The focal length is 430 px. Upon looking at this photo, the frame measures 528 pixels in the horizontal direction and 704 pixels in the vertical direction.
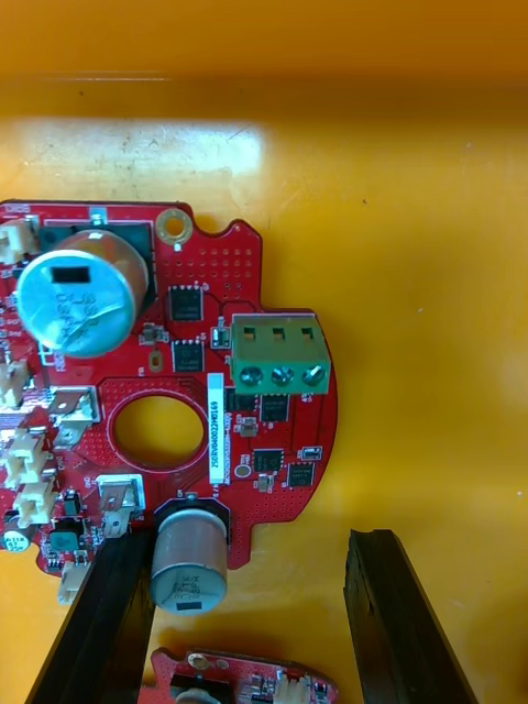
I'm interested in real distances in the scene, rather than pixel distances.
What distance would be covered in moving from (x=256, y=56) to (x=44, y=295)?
2.06 inches

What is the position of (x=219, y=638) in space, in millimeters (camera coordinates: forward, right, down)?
(121, -10, 84)

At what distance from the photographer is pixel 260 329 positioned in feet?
0.266

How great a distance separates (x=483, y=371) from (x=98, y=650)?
8.7 cm

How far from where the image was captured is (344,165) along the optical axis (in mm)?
77

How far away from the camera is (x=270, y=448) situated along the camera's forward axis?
3.66 inches

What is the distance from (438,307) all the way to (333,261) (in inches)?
0.89

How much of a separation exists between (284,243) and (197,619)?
0.344 feet

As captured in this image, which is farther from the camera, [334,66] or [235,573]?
[235,573]

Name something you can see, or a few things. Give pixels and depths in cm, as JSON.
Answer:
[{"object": "round red circuit board", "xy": [209, 362], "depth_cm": 8.6}]

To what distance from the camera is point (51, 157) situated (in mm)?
79

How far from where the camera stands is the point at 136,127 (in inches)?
3.01

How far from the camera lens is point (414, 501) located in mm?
100

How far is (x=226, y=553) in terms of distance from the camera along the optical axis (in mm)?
93

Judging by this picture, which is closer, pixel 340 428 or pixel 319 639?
pixel 340 428

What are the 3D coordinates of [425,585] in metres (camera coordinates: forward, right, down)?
(0.109, 0.044, 0.062)

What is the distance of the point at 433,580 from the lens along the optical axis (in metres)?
0.108

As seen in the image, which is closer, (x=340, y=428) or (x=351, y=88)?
(x=351, y=88)
